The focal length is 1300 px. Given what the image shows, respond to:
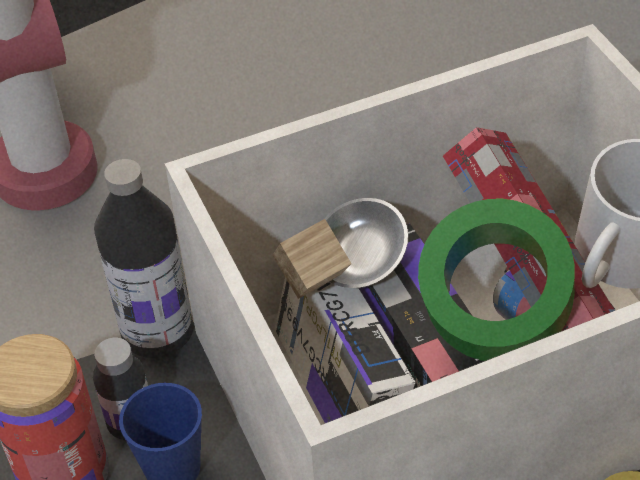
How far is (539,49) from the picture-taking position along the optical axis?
3.704 feet

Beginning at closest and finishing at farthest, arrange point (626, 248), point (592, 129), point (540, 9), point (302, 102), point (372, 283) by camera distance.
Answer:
point (626, 248)
point (372, 283)
point (592, 129)
point (302, 102)
point (540, 9)

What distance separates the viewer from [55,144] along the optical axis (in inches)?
51.57

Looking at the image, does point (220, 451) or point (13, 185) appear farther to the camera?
point (13, 185)

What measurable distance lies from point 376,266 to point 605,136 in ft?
0.804

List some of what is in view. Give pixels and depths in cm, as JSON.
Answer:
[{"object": "bowl", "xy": [368, 240], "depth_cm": 112.5}, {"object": "cup", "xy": [162, 427], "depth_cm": 111.1}]

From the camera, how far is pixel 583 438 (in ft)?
3.328

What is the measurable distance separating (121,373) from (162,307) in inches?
3.58

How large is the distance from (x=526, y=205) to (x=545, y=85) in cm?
22.3

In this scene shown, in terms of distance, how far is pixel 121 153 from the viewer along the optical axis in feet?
4.555

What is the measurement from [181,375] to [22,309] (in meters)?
0.180

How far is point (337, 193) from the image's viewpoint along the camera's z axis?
1144 mm

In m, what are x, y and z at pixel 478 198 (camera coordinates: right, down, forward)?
(0.127, -0.033, 1.047)

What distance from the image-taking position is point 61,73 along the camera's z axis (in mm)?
1483

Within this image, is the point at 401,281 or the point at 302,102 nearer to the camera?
the point at 401,281

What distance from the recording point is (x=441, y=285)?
3.165 ft

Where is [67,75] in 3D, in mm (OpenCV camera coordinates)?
(-287, -187, 1480)

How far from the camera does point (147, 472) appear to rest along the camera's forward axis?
1.079 meters
